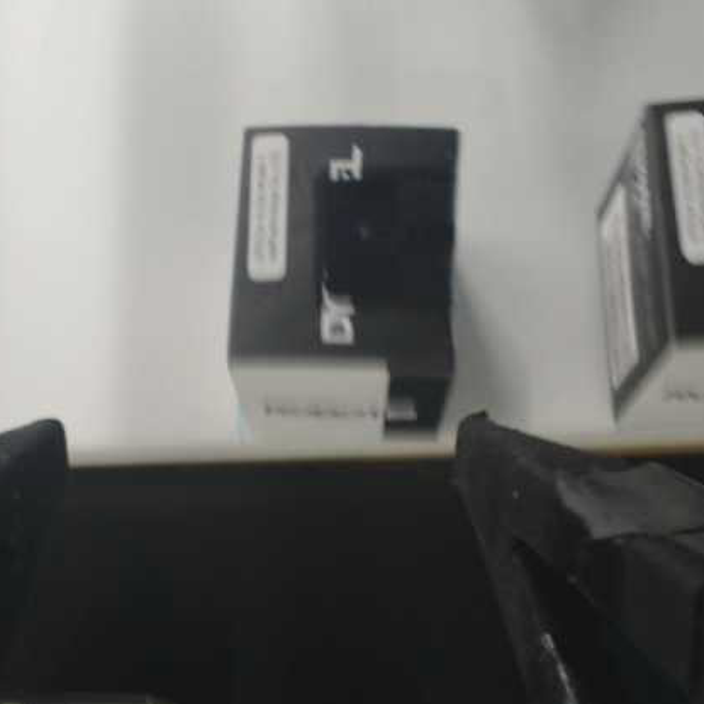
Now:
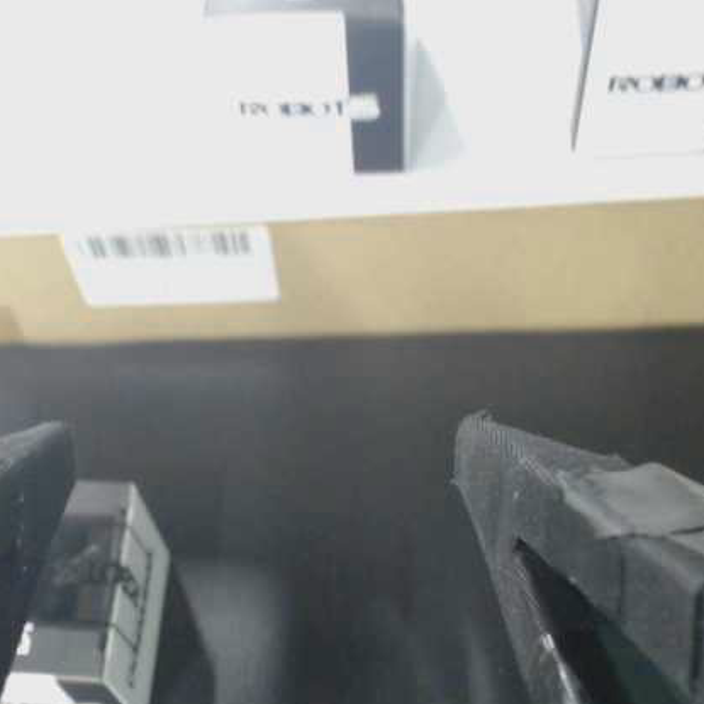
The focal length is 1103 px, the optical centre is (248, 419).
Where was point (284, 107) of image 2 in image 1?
[314, 412]
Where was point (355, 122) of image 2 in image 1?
[389, 421]
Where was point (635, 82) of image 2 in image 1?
[695, 395]
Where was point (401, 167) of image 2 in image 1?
[434, 438]
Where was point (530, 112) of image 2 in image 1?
[570, 366]
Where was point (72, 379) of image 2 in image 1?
[68, 522]
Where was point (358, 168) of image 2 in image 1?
[389, 440]
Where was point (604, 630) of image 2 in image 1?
on the gripper
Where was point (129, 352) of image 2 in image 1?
[126, 490]
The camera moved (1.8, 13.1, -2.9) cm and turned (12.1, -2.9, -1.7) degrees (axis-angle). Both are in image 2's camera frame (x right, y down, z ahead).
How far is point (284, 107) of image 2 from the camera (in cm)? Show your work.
In image 1: (314, 412)
Lens distortion: small
Corrected for the turn = (314, 412) rotated by (-12.1, 2.9, 1.7) degrees = (369, 652)
Disparity in y = 652 - 107 = 545 px
Pixels from centre = 652 - 419 = 233 px
Depth = (focal length × move down - pixels from centre × move ahead) / disparity = (1103 × 13.1 - 233 × (-2.9)) / 545 = (14449.3 - (-675.7)) / 545 = 15125 / 545 = 27.8 cm
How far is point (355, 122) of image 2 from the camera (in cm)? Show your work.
In image 1: (389, 421)
Lens distortion: small
Corrected for the turn = (389, 421) rotated by (-12.1, 2.9, 1.7) degrees = (447, 664)
Disparity in y = 664 - 122 = 542 px
Pixels from centre = 664 - 419 = 245 px
Depth = (focal length × move down - pixels from centre × move ahead) / disparity = (1103 × 13.1 - 245 × (-2.9)) / 542 = (14449.3 - (-710.5)) / 542 = 15159.8 / 542 = 28.0 cm
